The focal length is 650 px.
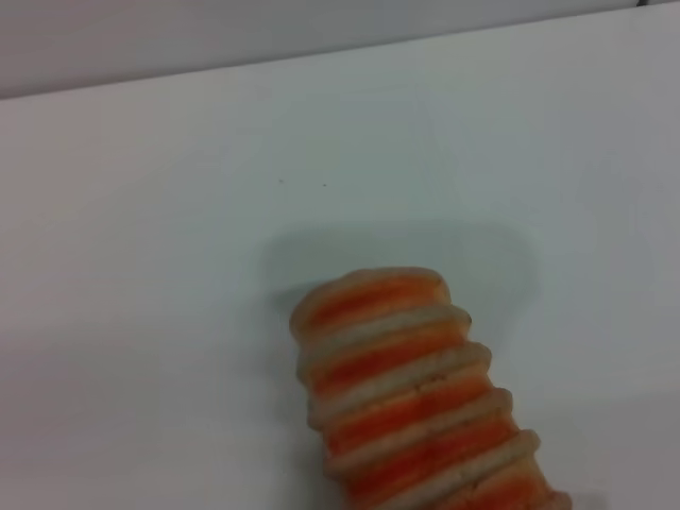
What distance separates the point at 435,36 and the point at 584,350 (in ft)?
0.518

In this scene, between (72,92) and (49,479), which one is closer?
(49,479)

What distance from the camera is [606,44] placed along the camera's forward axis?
0.296 meters

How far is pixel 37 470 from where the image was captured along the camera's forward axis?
0.231 m

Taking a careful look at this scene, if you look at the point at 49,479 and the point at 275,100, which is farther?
the point at 275,100

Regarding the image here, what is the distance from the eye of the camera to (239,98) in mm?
294

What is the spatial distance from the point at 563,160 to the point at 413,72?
3.04 inches

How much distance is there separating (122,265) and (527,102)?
0.186 metres

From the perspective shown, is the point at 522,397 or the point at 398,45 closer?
the point at 522,397

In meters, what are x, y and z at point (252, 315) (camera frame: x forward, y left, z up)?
(0.252, 0.031, -0.022)

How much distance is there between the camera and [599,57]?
0.293 meters

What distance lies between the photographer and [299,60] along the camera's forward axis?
0.300m

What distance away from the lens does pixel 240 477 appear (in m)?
0.226

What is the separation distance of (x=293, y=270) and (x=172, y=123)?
0.301 ft

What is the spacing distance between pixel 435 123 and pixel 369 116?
29mm

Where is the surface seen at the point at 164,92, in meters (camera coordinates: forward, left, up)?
(0.297, 0.077, 0.075)

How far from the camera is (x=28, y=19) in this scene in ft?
0.850

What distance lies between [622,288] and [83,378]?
0.675 feet

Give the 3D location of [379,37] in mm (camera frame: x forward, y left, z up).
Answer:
(299, -22, 101)

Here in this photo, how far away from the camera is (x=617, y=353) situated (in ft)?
0.776

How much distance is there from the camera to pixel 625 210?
261 millimetres
